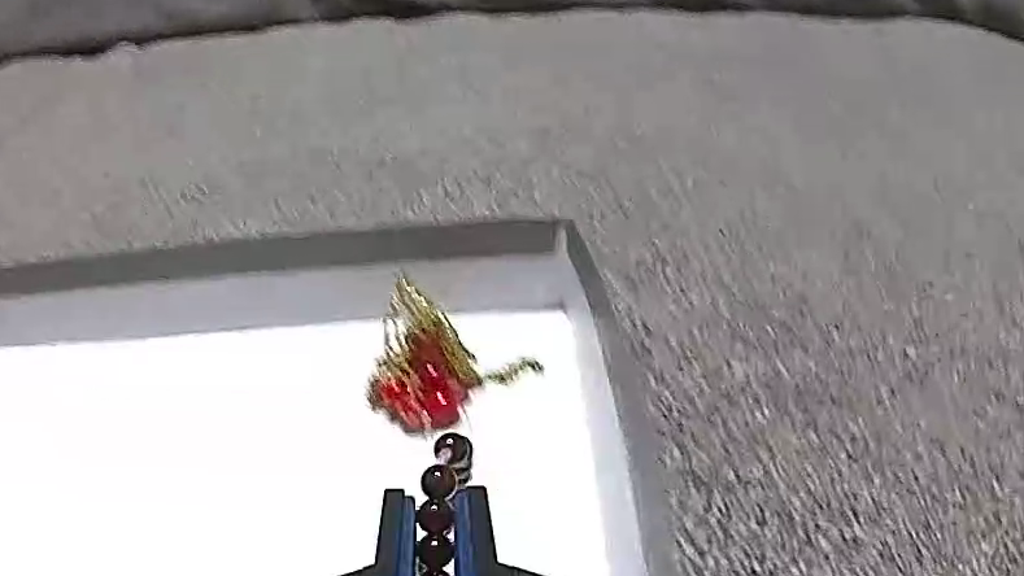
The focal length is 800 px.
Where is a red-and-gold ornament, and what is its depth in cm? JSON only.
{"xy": [425, 376], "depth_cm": 23.1}
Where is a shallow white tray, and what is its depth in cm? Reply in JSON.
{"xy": [165, 458], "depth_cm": 23.1}
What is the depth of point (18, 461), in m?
0.235
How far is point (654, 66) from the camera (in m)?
0.489
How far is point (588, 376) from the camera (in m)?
0.228
